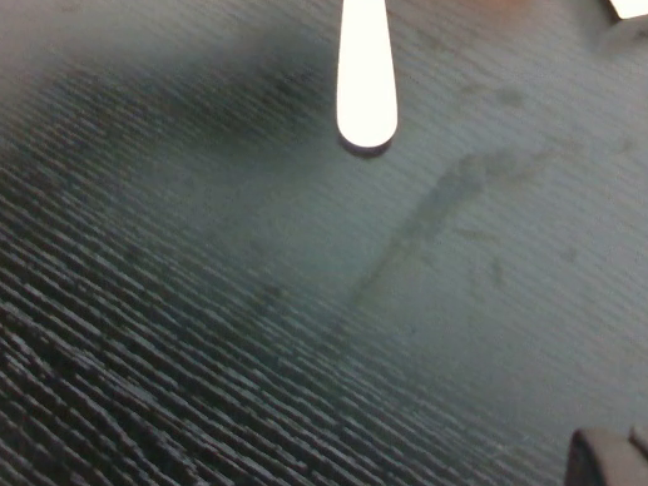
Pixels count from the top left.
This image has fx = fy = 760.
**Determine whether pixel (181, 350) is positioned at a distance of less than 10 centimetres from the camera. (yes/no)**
No.

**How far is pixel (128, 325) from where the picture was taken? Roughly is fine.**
25 centimetres.

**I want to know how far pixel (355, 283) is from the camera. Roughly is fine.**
26 centimetres.

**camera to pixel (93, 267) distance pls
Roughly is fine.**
26 centimetres.

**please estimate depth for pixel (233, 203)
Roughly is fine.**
27 centimetres.

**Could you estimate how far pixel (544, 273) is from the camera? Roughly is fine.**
27 centimetres.

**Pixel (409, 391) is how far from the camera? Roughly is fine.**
25 centimetres.

